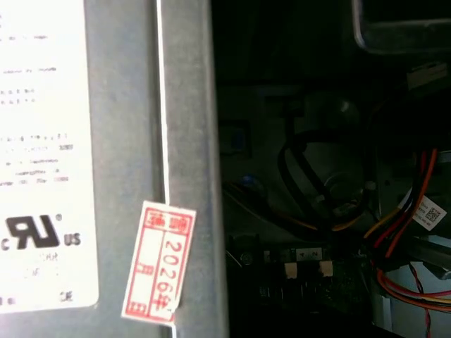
<question>If a laser pointer's dot moved from the white label at <47, 225> to the small sticker at <166, 227> on a screen displaying this picture, would it travel right or left?</question>
<answer>right</answer>
<question>To pass between the white label at <47, 225> and the small sticker at <166, 227> without going around either, which side of the small sticker at <166, 227> should the fingers skim past, left or right?</question>
<answer>left</answer>
